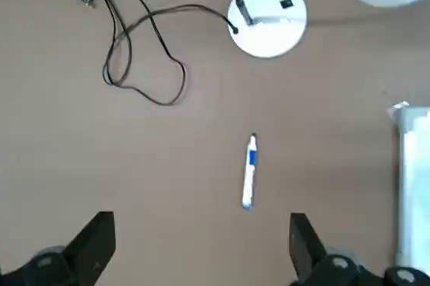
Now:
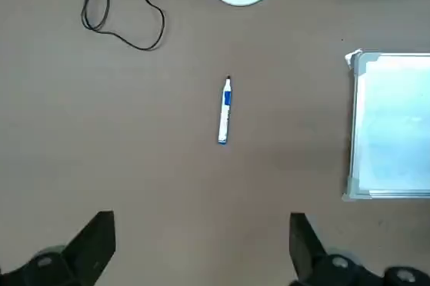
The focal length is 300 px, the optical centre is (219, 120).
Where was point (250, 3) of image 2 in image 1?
[277, 55]
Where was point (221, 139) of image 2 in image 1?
[245, 203]
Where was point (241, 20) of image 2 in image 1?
[267, 72]
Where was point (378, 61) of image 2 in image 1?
[427, 117]
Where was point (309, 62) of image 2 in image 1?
[345, 117]
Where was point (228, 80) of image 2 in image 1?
[253, 137]
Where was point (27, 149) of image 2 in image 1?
[44, 205]
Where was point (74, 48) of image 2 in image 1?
[95, 103]
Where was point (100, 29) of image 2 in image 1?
[121, 84]
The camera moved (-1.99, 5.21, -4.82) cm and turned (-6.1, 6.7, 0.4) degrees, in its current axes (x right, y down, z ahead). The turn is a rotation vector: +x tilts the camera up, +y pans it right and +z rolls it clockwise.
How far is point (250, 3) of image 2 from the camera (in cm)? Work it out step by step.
Match in image 1: (277, 55)
Lens distortion: small
With the camera's turn undone = (277, 55) rotated by (6.1, -6.7, -0.4) degrees = (242, 22)
Disparity in y = 22 - 3 = 19 px
Pixels from centre = 22 - 120 = -98 px
Depth = (focal length * move down - pixels from centre * move ahead) / disparity = (300 * 5.21 - (-98) * (-4.82)) / 19 = (1563 - 472.36) / 19 = 1090.64 / 19 = 57.4 cm
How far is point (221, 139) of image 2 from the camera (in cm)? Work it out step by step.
Match in image 1: (245, 203)
Lens distortion: small
With the camera's turn undone = (245, 203) rotated by (6.1, -6.7, -0.4) degrees = (210, 169)
Disparity in y = 169 - 139 = 30 px
Pixels from centre = 169 - 120 = 49 px
Depth = (focal length * move down - pixels from centre * move ahead) / disparity = (300 * 5.21 - 49 * (-4.82)) / 30 = (1563 - (-236.18)) / 30 = 1799.18 / 30 = 60.0 cm
